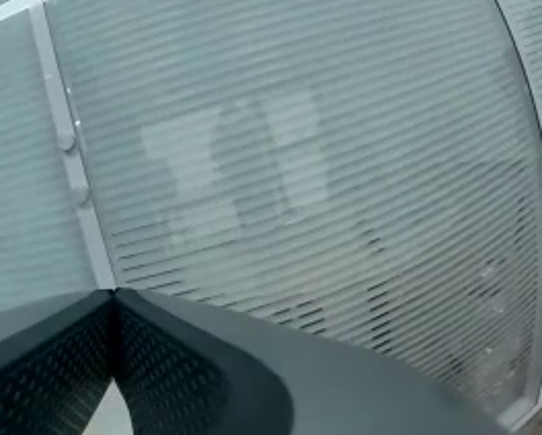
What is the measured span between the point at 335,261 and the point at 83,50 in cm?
60.0

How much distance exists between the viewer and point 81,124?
1.442 feet

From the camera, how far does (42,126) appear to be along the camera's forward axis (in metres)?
0.420

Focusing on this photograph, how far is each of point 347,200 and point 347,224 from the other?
4.4cm

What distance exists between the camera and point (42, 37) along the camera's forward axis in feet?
1.259

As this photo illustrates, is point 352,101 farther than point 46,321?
Yes

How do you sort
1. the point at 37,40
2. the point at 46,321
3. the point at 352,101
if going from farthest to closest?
the point at 352,101, the point at 37,40, the point at 46,321

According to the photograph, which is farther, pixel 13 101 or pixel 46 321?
pixel 13 101

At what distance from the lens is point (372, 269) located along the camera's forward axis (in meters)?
0.647

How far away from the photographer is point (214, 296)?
558 millimetres

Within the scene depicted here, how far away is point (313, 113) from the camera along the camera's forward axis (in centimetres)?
56.6

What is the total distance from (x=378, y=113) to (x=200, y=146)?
0.346 metres

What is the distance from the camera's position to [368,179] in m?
0.617

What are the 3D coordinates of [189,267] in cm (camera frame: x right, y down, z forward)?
(-13.3, 8.9, 53.6)

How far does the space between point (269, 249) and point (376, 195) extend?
0.735 ft

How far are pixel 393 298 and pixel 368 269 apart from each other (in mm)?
92

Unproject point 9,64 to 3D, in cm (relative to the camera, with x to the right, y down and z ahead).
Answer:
(-45.8, -27.4, 37.7)

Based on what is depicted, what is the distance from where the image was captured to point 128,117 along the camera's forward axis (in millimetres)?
465

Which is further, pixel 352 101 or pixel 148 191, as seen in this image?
pixel 352 101

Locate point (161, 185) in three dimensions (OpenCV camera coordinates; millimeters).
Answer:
(-178, -50, 500)

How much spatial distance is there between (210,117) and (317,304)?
0.389 m

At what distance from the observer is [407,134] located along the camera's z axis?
634mm

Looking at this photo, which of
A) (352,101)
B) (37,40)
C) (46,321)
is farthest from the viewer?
(352,101)
